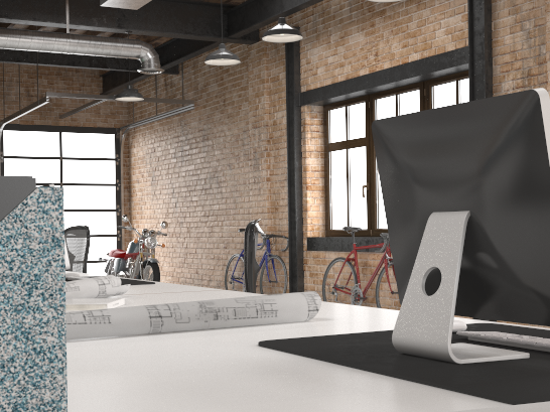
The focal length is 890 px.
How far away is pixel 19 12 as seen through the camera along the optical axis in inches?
418

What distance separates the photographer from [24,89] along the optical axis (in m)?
15.9

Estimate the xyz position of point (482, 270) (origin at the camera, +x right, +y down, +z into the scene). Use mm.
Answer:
(389, 122, 1691)

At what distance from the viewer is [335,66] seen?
10.6 metres

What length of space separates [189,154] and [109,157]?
2.91m

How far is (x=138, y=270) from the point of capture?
43.7 feet

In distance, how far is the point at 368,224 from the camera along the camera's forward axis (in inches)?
411

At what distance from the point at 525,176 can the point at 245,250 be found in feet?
11.9

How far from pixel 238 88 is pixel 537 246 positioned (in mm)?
11389

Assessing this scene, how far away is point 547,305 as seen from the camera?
158cm

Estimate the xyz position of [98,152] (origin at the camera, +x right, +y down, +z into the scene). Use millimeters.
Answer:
(-3287, -991, 16506)

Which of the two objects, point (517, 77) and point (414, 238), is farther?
point (517, 77)

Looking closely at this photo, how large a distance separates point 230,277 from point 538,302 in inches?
454

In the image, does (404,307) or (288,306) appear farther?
(288,306)

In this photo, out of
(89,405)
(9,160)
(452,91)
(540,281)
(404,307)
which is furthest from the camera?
(9,160)

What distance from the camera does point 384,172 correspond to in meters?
1.92

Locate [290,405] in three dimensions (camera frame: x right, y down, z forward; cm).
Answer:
(2, 29, 129)

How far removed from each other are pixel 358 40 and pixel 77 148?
25.2 feet

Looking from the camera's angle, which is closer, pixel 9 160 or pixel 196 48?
pixel 196 48

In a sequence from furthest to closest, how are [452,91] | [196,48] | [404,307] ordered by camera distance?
[196,48]
[452,91]
[404,307]

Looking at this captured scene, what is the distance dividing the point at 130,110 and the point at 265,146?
5.43 m

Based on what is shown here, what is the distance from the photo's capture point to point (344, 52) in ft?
34.3

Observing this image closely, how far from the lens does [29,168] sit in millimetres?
15872
